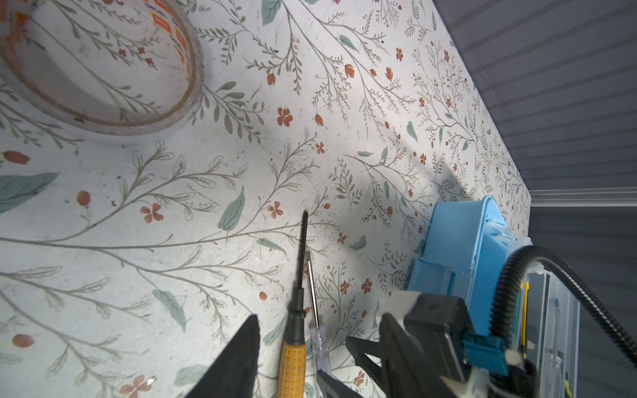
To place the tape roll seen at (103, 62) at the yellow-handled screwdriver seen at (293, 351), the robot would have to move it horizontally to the right in the image.
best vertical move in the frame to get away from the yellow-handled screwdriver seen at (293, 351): up
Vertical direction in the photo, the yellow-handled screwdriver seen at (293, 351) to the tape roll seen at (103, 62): up.
